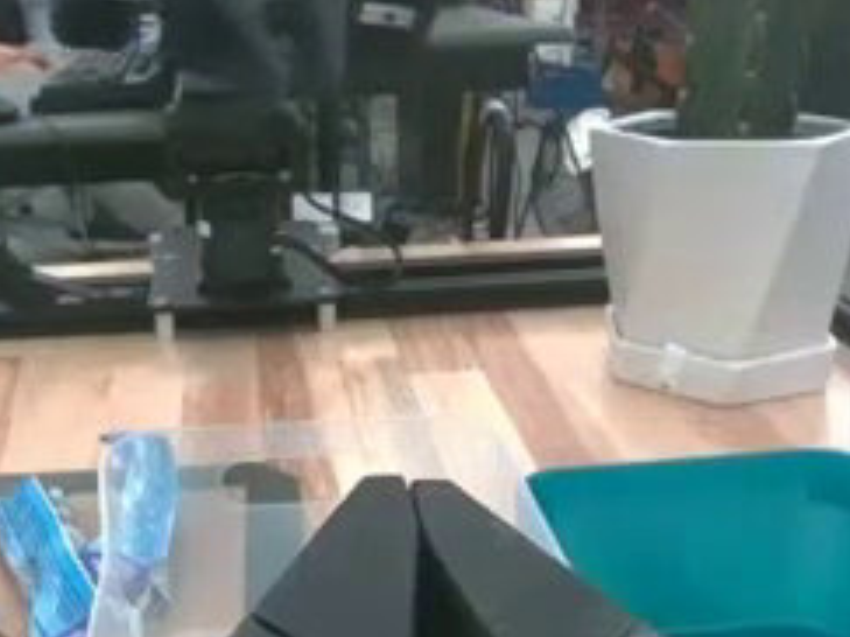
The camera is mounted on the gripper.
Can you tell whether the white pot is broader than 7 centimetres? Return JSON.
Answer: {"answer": true}
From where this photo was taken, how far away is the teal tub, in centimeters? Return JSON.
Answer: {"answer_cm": 40.6}
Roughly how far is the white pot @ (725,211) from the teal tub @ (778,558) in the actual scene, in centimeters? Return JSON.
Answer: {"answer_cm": 23.6}
